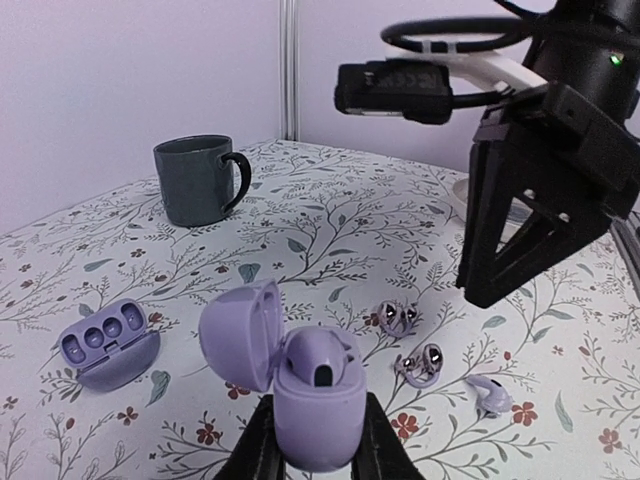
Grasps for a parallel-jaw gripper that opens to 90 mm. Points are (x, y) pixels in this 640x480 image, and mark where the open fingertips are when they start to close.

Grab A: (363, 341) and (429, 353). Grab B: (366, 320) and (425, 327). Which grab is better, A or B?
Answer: B

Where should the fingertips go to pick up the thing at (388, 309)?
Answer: [[365, 319], [426, 325]]

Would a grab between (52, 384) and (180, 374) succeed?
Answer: No

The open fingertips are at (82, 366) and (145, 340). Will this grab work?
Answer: No

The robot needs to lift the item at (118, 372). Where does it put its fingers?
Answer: [[62, 377], [165, 328]]

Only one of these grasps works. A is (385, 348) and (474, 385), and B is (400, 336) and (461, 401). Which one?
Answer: B

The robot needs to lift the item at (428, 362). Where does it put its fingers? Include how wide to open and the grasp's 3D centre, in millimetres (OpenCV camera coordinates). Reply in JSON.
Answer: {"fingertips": [[412, 351], [450, 381]], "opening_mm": 33, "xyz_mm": [70, 80, 190]}

